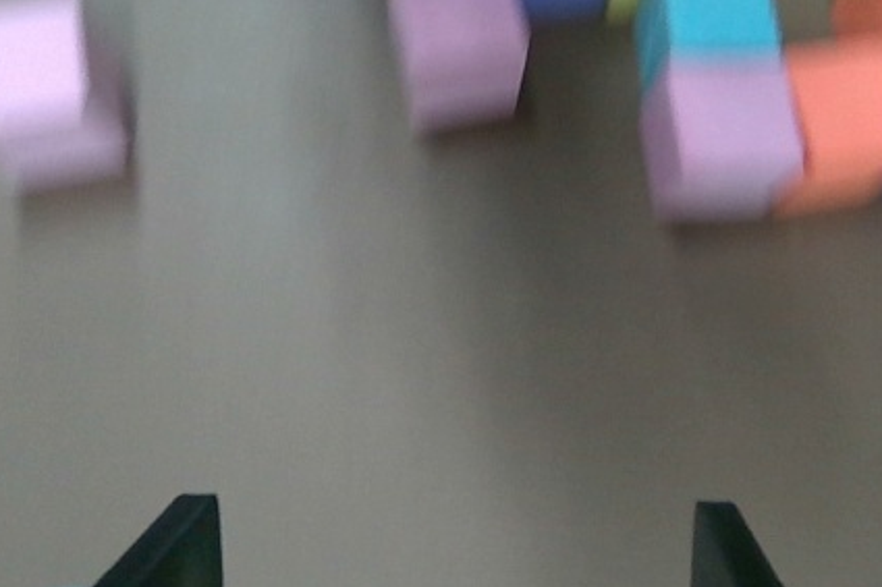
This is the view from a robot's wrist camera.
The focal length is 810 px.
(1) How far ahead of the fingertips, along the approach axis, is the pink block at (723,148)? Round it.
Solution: 24 centimetres
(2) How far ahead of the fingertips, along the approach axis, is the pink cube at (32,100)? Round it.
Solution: 21 centimetres
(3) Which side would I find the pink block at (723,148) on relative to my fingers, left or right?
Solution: right
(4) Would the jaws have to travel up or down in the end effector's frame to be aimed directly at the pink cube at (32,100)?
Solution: up
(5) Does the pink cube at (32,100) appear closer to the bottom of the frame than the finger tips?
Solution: no
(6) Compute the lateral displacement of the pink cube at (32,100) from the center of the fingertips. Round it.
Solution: left by 21 centimetres
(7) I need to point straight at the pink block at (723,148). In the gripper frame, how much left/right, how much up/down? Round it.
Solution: right by 12 centimetres; up by 9 centimetres
